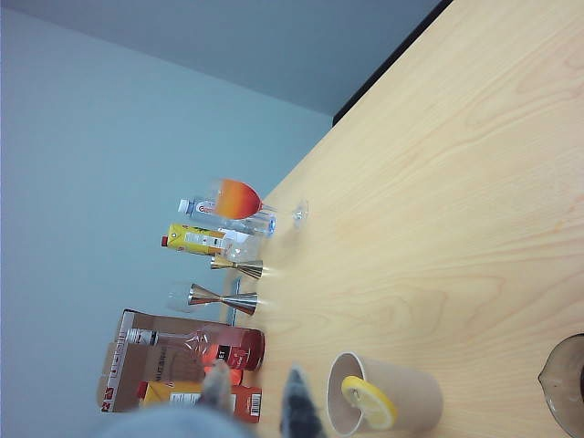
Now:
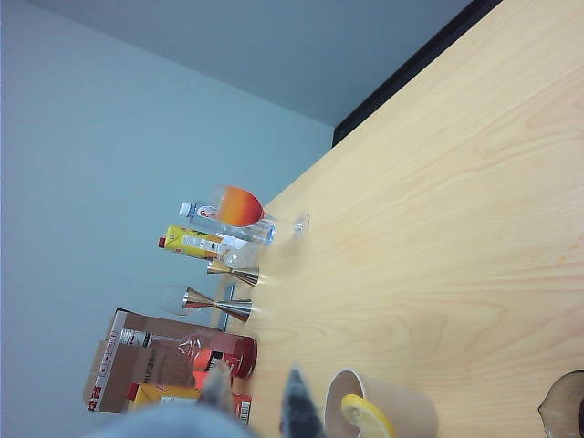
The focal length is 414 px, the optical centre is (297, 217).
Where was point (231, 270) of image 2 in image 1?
[234, 264]
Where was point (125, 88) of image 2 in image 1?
[120, 91]
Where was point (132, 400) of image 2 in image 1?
[143, 398]
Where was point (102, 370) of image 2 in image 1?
[113, 370]
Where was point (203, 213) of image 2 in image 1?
[201, 208]
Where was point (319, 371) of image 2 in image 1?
[325, 358]
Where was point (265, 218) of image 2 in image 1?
[265, 209]
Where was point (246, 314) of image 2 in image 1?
[252, 307]
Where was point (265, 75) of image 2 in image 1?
[260, 68]
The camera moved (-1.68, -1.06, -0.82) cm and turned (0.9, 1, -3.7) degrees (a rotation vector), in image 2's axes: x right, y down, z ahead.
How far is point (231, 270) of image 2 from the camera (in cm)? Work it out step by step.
In image 1: (234, 264)
Lens distortion: small
With the camera's turn undone = (234, 264) rotated by (-0.9, -1, 3.7) degrees = (223, 266)
Disparity in x = 223 - 231 = -8 px, too small to triangulate
Depth by eye ≈ 104.3 cm
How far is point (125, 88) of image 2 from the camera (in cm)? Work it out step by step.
In image 1: (120, 91)
Lens distortion: small
With the camera's turn undone = (120, 91) rotated by (-0.9, -1, 3.7) degrees = (121, 86)
Disparity in x = 121 - 125 = -4 px, too small to triangulate
Depth by eye ≈ 207.3 cm
